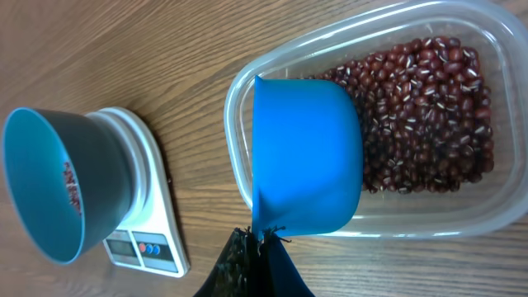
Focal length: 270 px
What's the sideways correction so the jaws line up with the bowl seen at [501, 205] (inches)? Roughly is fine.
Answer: right by 4 inches
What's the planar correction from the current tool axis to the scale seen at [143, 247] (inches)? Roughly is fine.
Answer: left by 6 inches, down by 8 inches
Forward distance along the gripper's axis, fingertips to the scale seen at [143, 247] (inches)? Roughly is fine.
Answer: 7 inches
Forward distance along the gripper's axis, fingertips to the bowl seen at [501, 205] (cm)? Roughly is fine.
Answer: 3 centimetres
